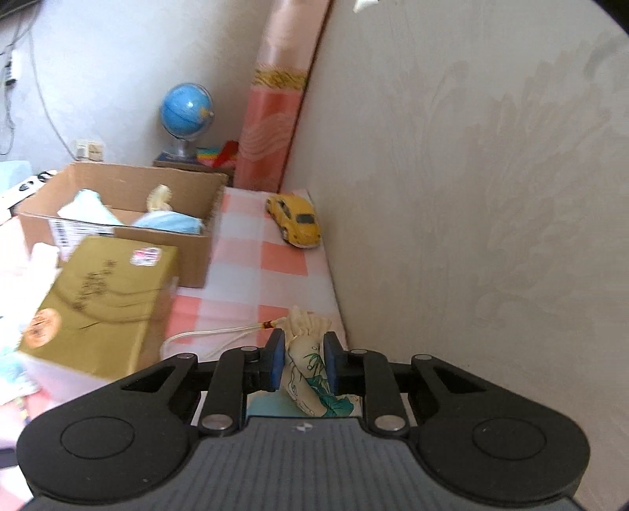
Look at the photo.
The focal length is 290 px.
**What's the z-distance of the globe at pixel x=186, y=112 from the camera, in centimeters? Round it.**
86 cm from the camera.

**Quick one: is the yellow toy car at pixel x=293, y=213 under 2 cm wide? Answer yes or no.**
No.

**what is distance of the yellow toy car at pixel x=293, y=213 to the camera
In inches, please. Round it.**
Around 15 in.

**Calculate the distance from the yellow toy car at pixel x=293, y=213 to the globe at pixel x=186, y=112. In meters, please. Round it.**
Somewhere around 0.79 m.

